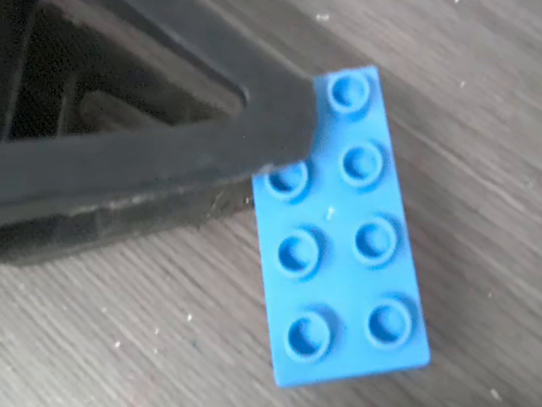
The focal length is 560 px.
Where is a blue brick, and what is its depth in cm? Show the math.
Position in the image: (346, 324)
Opposite edges: (316, 130), (354, 376)
Size in pixels = sqrt((354 - 316)^2 + (376 - 130)^2) = 249 px
Physical size ≈ 5.0 cm
Depth = focal length * physical size / size in pixels = 560 * 5.0 / 249 = 11.2 cm
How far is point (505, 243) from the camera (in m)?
0.151
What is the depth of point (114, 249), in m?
0.160
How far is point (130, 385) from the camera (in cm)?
15.1
